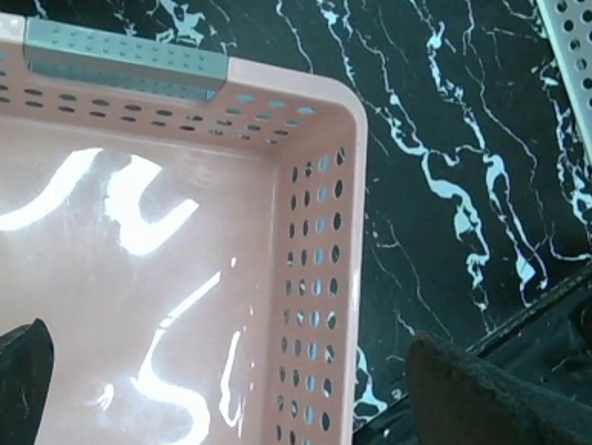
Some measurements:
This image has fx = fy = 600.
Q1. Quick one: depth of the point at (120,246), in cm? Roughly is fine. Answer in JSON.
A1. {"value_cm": 31}

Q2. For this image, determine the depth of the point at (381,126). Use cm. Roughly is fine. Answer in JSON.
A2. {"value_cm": 41}

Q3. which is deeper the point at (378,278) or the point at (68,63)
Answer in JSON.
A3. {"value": "point at (378,278)"}

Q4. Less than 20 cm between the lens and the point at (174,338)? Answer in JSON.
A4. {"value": false}

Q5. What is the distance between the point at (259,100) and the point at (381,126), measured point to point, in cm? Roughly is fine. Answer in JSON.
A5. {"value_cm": 17}

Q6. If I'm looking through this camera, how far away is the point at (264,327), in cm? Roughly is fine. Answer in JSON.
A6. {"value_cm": 33}

